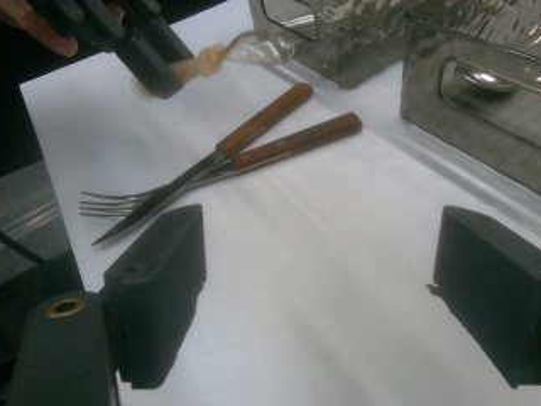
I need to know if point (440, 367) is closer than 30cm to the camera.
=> yes
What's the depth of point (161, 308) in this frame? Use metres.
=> 0.072m
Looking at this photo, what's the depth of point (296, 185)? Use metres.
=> 0.248m
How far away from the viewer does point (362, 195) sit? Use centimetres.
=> 23.2cm
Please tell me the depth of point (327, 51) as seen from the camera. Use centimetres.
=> 29.8cm
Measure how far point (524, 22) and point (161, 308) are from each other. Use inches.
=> 14.5in
